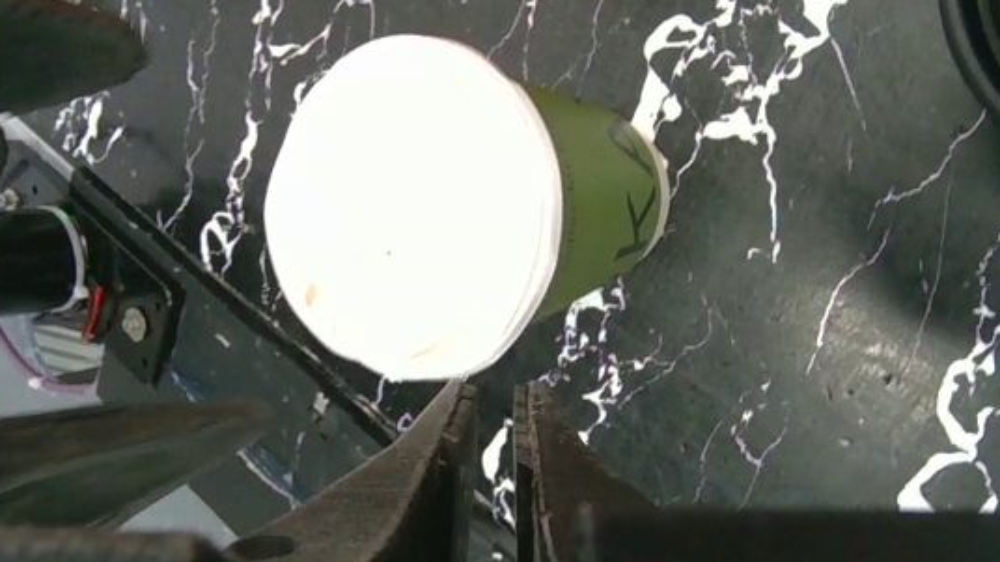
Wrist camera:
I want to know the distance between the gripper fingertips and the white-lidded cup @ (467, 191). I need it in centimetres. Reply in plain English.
I'd put it at 6.5 centimetres.
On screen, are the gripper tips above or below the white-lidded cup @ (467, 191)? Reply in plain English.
The gripper tips appear below the white-lidded cup @ (467, 191) in the photo.
